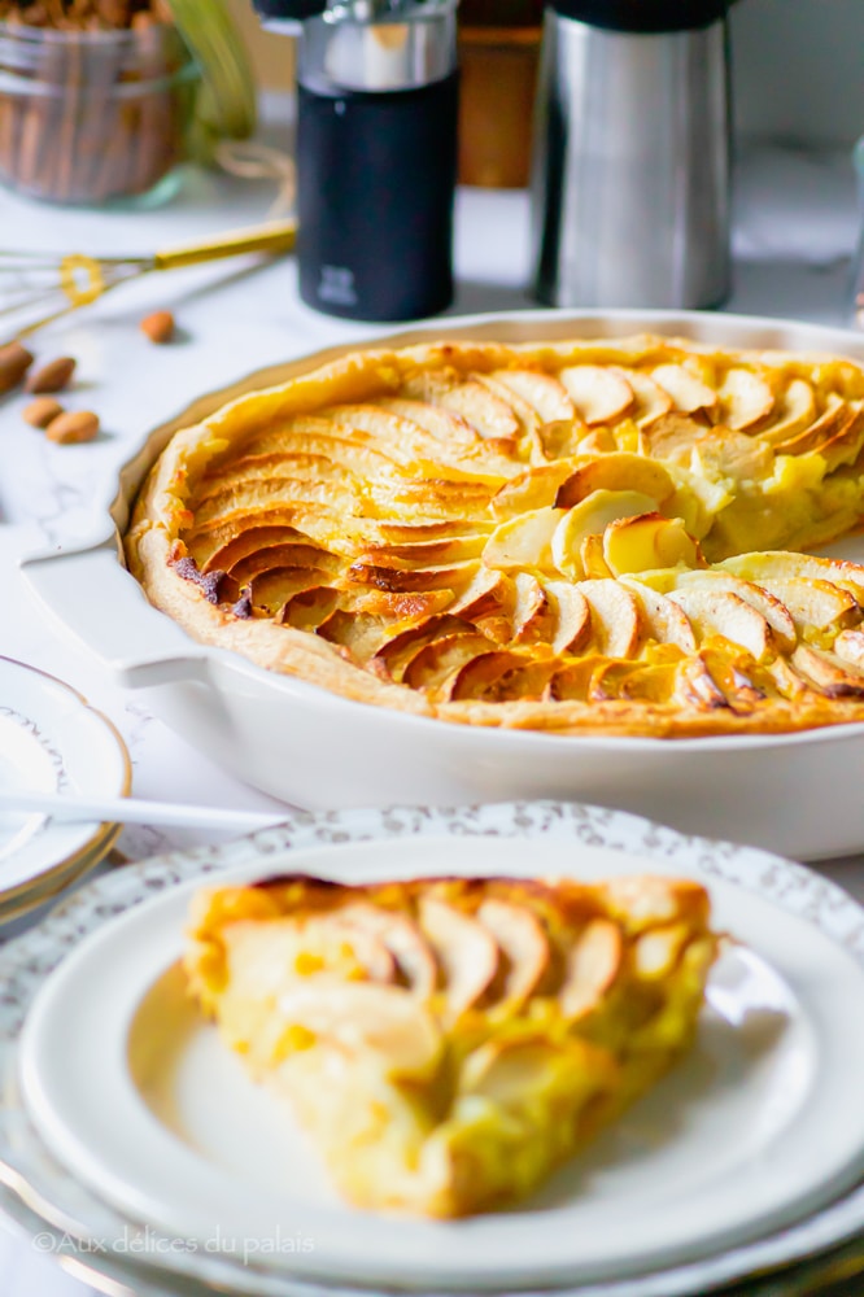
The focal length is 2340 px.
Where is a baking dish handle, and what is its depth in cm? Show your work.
Location: (99, 620)
Edge pixels: (35, 554), (203, 678)
Size in pixels = √((203 − 35)² + (678 − 554)²) = 209 px
Physical size ≈ 5.8 cm
Distance from the camera = focal length × physical size ÷ size in pixels = 2340 × 5.8 ÷ 209 = 64.9 cm
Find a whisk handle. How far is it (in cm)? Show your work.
Location: (231, 245)
Edge pixels: (153, 262), (296, 231)
Size in pixels = √((296 − 153)² + (262 − 231)²) = 146 px
Physical size ≈ 6.9 cm
Distance from the camera = focal length × physical size ÷ size in pixels = 2340 × 6.9 ÷ 146 = 110.6 cm
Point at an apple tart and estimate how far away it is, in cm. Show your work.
Location: (453, 1020)
Edge pixels: (216, 1020), (698, 1012)
Size in pixels = √((698 − 216)² + (1020 − 1012)²) = 482 px
Physical size ≈ 10.3 cm
Distance from the camera = focal length × physical size ÷ size in pixels = 2340 × 10.3 ÷ 482 = 50.0 cm
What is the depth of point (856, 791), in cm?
61.0
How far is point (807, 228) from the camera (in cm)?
117.3
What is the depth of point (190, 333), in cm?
104.2
